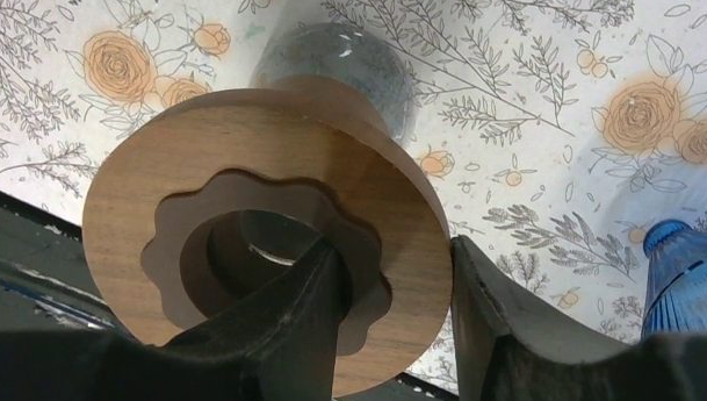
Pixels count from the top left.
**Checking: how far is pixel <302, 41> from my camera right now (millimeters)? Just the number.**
266

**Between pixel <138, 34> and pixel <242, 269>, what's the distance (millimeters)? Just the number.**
178

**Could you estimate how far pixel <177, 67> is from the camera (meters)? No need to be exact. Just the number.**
0.28

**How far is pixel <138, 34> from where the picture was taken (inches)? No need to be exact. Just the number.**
11

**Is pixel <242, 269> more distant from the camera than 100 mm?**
Yes.

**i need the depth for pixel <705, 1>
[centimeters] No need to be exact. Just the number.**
23

